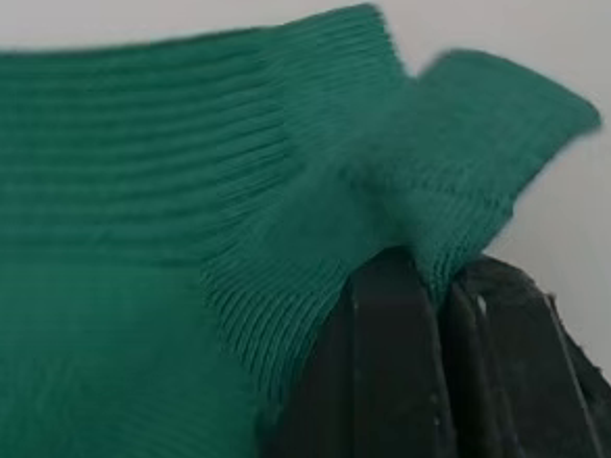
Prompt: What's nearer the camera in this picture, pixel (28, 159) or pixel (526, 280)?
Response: pixel (526, 280)

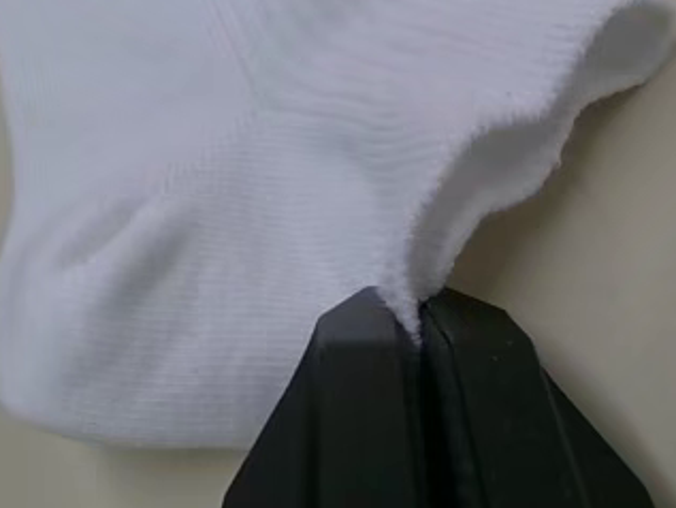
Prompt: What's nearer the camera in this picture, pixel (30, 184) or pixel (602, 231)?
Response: pixel (602, 231)

